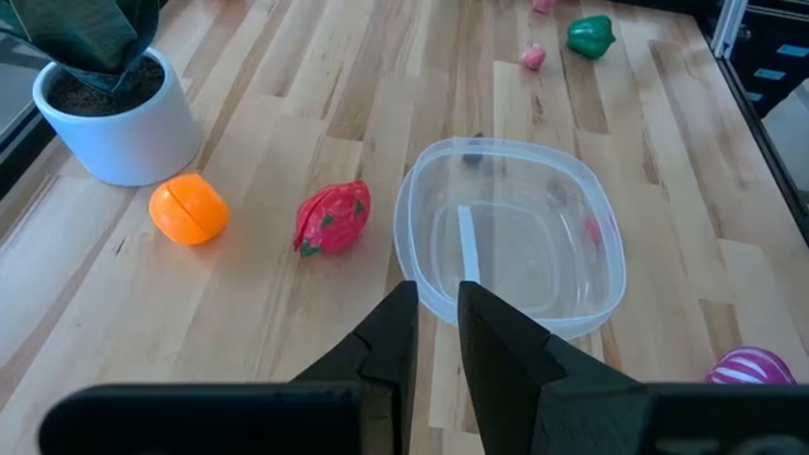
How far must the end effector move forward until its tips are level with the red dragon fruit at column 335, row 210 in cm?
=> Roughly 19.3 centimeters.
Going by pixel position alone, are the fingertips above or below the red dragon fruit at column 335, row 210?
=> The fingertips appear below the red dragon fruit at column 335, row 210 in the picture.
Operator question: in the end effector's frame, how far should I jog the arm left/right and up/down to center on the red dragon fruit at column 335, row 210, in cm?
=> Move the gripper 6.4 centimeters to the left and 3.2 centimeters down.
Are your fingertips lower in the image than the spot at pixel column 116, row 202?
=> Yes.
